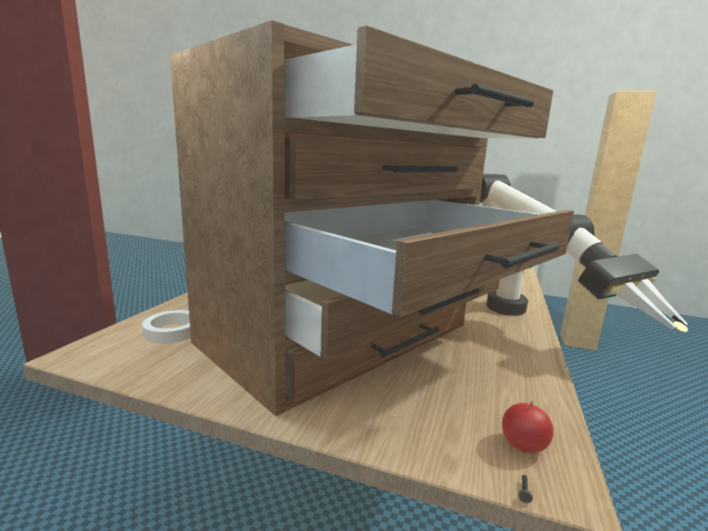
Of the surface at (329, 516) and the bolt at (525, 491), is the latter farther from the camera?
no
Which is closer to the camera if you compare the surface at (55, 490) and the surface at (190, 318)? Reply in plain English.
The surface at (190, 318), by the look of it.
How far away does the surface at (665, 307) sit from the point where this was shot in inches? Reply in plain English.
Around 26.7 in.
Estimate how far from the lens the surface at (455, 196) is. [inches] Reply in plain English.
Roughly 29.5 in from the viewpoint.
